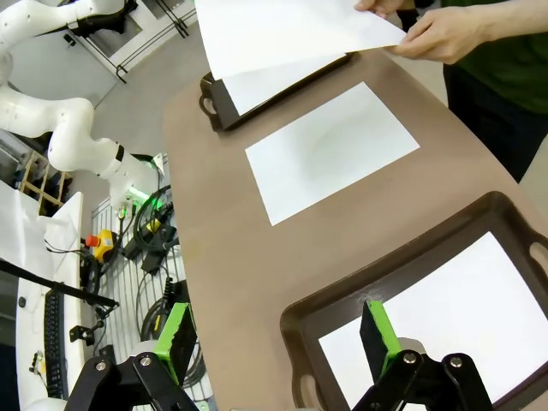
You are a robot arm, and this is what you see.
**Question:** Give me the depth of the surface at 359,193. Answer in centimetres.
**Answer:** Around 50.2 centimetres

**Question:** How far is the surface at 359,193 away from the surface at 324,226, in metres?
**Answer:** Around 0.080 metres

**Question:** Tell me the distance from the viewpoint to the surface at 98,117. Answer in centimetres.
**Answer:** Around 374.5 centimetres

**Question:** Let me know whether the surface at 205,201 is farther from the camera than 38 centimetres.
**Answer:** Yes

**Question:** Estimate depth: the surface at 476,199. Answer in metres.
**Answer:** Around 0.381 metres

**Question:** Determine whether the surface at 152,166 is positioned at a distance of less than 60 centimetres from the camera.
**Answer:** No

